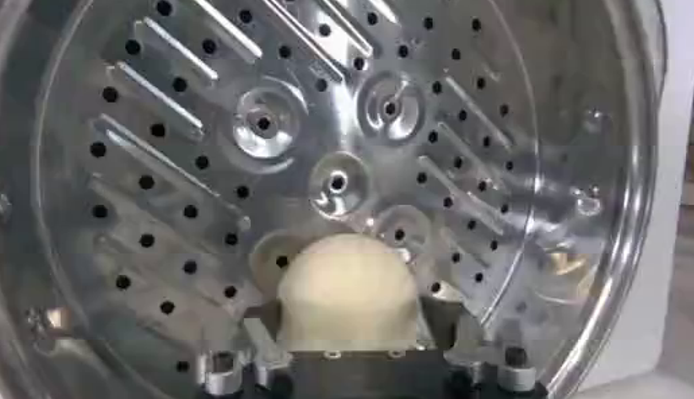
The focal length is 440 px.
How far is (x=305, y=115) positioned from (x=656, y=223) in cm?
55.6

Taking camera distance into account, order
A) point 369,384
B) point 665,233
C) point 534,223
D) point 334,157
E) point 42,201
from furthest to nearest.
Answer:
1. point 665,233
2. point 534,223
3. point 334,157
4. point 42,201
5. point 369,384

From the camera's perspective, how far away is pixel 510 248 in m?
0.295

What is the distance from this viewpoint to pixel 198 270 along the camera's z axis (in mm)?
221

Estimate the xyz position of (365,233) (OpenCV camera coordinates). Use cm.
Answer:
(1.1, 2.0, 25.3)

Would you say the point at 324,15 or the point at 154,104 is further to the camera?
the point at 324,15

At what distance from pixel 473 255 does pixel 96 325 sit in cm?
21.9

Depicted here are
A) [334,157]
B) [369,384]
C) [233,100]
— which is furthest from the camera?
[334,157]

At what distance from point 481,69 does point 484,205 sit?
3.31 inches

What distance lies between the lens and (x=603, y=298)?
0.749 ft

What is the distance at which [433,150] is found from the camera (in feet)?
0.863

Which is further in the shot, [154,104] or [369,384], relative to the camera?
[154,104]

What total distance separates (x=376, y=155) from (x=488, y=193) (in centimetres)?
8.6

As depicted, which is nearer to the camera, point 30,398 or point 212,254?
point 30,398

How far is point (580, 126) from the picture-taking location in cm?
26.1

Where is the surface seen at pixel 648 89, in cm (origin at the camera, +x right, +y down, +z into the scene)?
(14.9, -5.4, 22.1)

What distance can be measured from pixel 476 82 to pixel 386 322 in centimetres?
15.7

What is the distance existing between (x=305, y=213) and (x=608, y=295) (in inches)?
6.40

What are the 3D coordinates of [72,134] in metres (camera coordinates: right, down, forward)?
(-0.118, -0.028, 0.184)

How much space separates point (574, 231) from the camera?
26.4cm

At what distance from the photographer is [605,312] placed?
22.6cm

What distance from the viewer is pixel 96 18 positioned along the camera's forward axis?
0.176 metres

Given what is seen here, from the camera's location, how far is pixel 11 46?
0.116 meters
